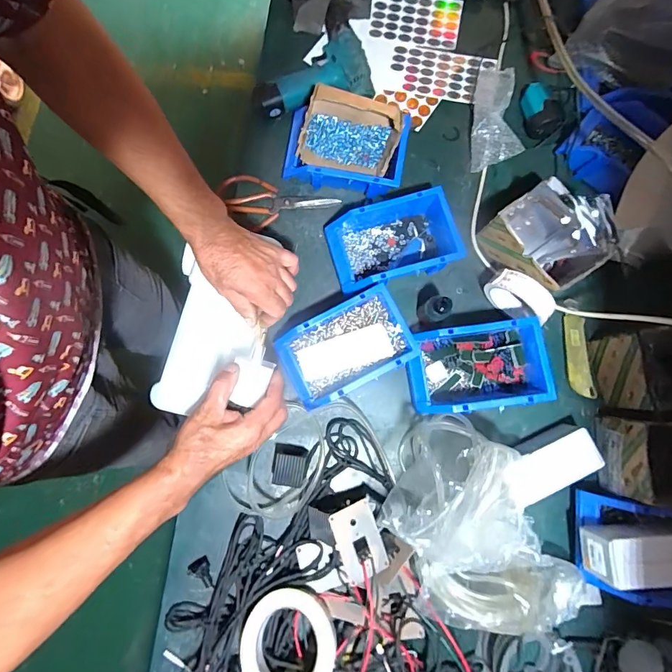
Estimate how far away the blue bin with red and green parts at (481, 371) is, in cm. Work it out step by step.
Edges: (408, 378), (549, 359)
Physical span ≈ 20.7 cm
Span in the image = √((549 − 408)² + (378 − 359)²) = 142 px
Focal length ≈ 410 px
Depth = focal length × physical span / span in the image = 410 × 20.7 / 142 = 59.8 cm
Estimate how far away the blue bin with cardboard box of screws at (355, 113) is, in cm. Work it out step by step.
Edges: (290, 130), (405, 152)
Physical span ≈ 18.0 cm
Span in the image = √((405 − 290)² + (152 − 130)²) = 117 px
Depth = focal length × physical span / span in the image = 410 × 18.0 / 117 = 63.1 cm
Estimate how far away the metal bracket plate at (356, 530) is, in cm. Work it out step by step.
Edges: (337, 511), (362, 586)
Physical span ≈ 10.5 cm
Span in the image = √((362 − 337)² + (586 − 511)²) = 79 px
Depth = focal length × physical span / span in the image = 410 × 10.5 / 79 = 54.5 cm
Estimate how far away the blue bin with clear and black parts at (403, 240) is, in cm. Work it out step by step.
Edges: (331, 257), (455, 223)
Physical span ≈ 19.9 cm
Span in the image = √((455 − 331)² + (257 − 223)²) = 129 px
Depth = focal length × physical span / span in the image = 410 × 19.9 / 129 = 63.2 cm
